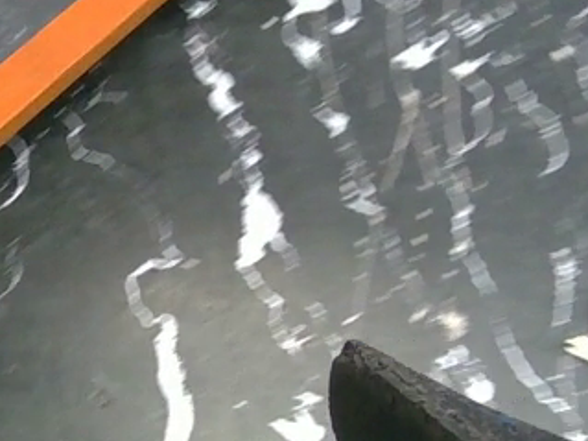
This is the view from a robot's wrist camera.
[request] I want the one farther from the camera, point (367, 395) or point (177, 23). Answer in a sentence.
[reply] Of point (367, 395) and point (177, 23), the one with the larger depth is point (177, 23).
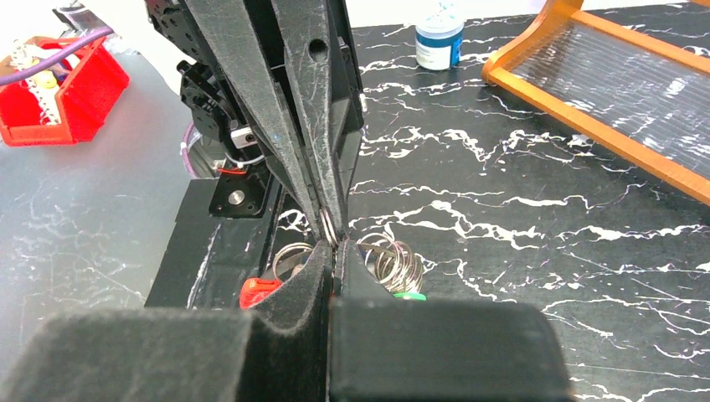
[request] I want the one farther from the camera, point (33, 173) or point (465, 306). Answer in a sentence.
[reply] Of point (33, 173) and point (465, 306), the one with the larger depth is point (33, 173).
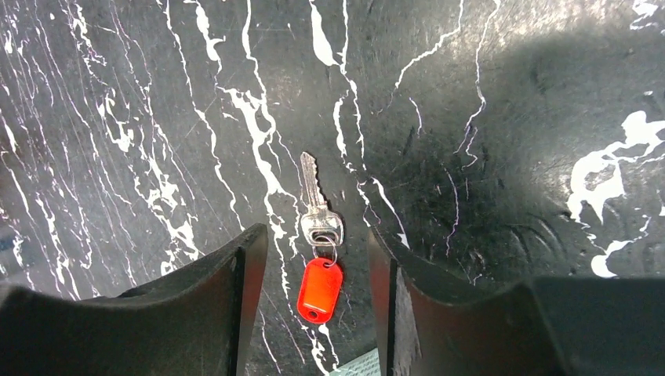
[request] I want the one farther from the camera, point (337, 72) or point (495, 83). Answer in a sentence.
[reply] Of point (337, 72) and point (495, 83), the one with the larger depth is point (337, 72).
